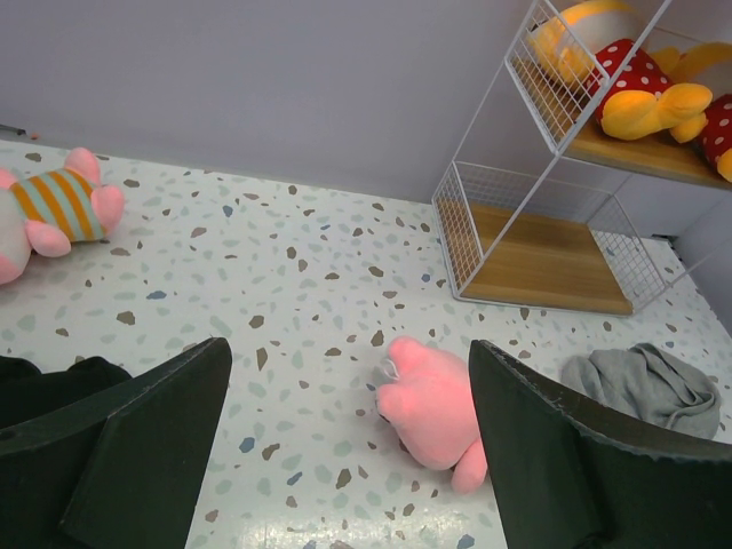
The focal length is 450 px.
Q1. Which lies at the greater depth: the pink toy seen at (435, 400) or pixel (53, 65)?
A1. pixel (53, 65)

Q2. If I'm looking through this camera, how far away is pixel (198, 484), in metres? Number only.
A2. 0.121

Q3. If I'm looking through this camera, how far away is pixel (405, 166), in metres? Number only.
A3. 0.673

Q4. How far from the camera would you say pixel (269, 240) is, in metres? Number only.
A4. 0.570

